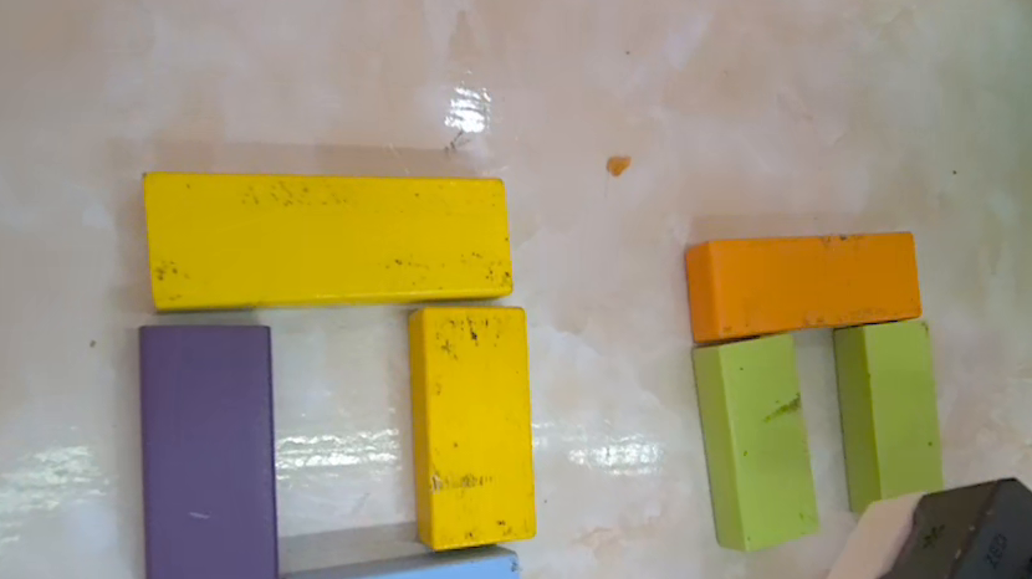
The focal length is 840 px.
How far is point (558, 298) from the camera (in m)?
0.25
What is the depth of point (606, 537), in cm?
25.1
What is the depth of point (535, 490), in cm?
24.3
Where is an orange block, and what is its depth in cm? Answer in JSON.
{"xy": [826, 278], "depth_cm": 27.2}
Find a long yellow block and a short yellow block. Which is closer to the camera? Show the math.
Long yellow block: pixel (254, 241), depth ≈ 19.9 cm
Short yellow block: pixel (469, 346), depth ≈ 22.0 cm
Depths: 19.9 < 22.0
Answer: long yellow block
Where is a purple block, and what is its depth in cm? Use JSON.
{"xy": [204, 365], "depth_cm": 19.4}
